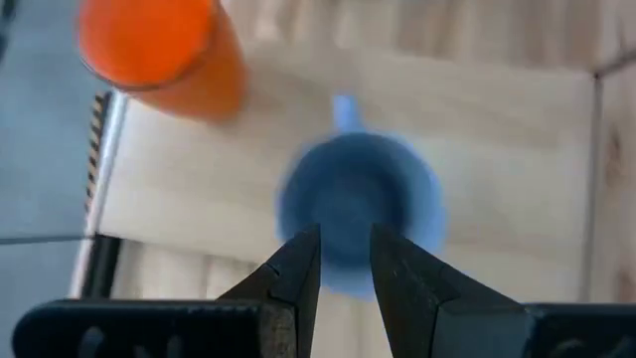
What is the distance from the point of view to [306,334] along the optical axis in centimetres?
7.4

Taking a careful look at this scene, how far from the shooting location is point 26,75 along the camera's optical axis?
1.325 m

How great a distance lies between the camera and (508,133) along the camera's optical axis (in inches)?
10.35

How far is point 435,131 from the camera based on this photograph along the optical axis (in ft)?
0.881

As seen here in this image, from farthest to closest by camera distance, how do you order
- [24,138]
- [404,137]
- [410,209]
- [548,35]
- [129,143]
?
[24,138]
[548,35]
[129,143]
[404,137]
[410,209]

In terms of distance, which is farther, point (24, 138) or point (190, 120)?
point (24, 138)

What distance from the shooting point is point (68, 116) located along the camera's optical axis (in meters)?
1.283

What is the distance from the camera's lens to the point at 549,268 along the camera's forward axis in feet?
0.811

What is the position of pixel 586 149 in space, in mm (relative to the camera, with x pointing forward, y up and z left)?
(256, 26, -214)

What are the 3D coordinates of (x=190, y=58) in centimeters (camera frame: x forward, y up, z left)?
(18.6, 7.2, 7.6)

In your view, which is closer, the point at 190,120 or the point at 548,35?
the point at 190,120

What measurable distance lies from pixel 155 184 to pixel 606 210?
408mm

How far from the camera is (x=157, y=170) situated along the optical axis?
0.934 feet

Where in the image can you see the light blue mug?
[360, 203]

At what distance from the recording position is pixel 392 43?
32.8 centimetres

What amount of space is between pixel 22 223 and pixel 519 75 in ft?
5.479

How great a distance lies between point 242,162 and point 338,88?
0.345 ft

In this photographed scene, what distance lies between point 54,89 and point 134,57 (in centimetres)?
151.5
